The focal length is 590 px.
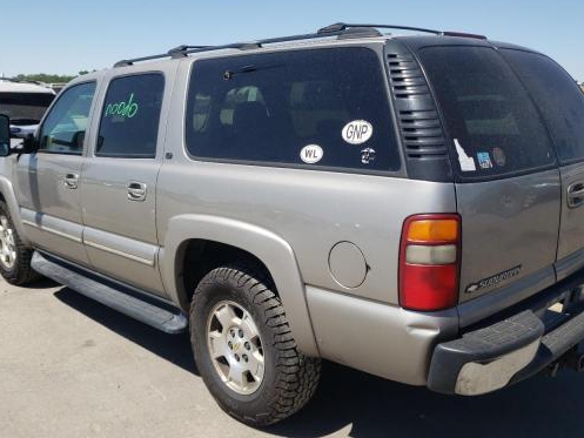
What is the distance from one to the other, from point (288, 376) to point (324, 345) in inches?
11.8

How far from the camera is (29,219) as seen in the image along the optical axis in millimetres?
4815

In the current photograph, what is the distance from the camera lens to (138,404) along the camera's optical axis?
3.37 metres

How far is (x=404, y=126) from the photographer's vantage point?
7.77 ft

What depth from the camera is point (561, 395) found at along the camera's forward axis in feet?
11.0

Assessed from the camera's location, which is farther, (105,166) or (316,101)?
(105,166)

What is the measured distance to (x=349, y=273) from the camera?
2.45m

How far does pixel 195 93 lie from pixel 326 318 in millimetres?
1568

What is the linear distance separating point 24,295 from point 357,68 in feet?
13.1

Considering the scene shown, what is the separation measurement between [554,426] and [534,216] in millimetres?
1202

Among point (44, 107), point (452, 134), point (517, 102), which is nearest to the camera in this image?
point (452, 134)

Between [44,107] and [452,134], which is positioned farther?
[44,107]

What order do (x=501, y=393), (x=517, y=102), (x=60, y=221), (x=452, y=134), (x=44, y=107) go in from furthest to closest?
(x=44, y=107) > (x=60, y=221) > (x=501, y=393) > (x=517, y=102) > (x=452, y=134)

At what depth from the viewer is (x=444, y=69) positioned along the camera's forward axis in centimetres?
252

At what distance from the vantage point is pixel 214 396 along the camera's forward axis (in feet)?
10.7

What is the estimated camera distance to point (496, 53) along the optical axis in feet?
9.52

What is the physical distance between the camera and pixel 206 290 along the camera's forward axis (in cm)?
316

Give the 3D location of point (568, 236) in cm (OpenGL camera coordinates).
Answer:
(140, -9, -294)

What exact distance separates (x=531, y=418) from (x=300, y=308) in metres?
1.50

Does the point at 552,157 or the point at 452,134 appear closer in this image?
the point at 452,134

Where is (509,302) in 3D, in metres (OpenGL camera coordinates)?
(0.97, -0.37, -2.60)

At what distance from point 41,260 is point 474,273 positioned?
376 centimetres

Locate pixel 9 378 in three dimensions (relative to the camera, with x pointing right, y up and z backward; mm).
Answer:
(-1747, -990, -3729)
